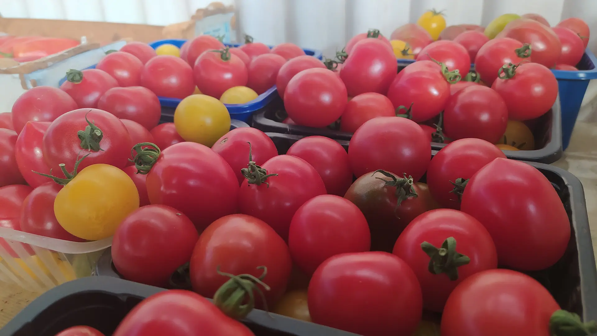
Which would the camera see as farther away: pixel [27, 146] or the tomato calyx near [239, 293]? pixel [27, 146]
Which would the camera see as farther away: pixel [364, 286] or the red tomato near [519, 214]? the red tomato near [519, 214]
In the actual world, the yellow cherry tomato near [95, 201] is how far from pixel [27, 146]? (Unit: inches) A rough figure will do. 4 in
